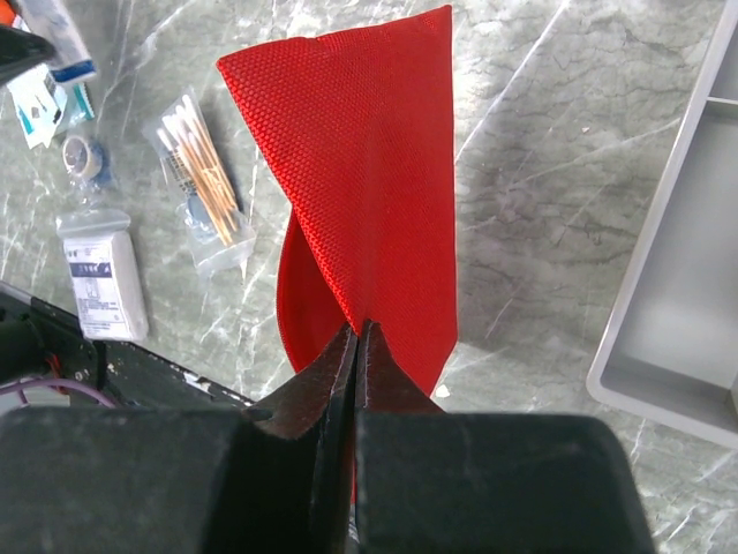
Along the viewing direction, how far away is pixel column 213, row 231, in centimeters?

35.7 centimeters

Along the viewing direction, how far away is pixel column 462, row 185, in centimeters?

27.3 centimeters

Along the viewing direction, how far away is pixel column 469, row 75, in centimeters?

25.8 centimeters

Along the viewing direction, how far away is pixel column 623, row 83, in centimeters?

22.9 centimeters

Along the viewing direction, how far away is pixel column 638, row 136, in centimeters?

23.1 centimeters

